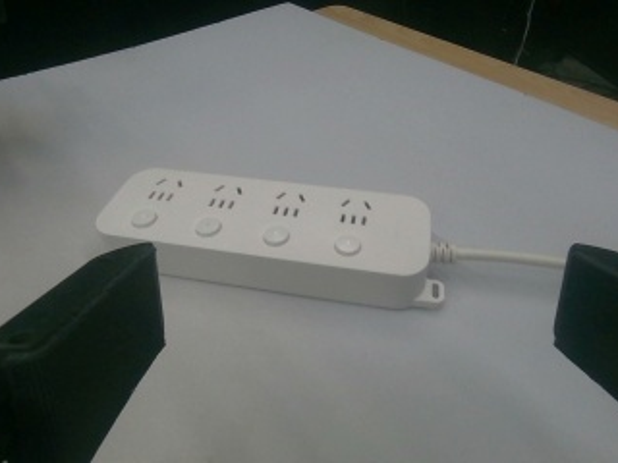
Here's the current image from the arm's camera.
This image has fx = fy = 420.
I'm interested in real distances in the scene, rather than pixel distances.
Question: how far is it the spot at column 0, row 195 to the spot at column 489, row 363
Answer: about 37.0 cm

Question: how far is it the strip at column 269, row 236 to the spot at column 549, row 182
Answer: about 23.4 cm

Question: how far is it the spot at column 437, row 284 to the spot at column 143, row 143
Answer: about 28.4 cm

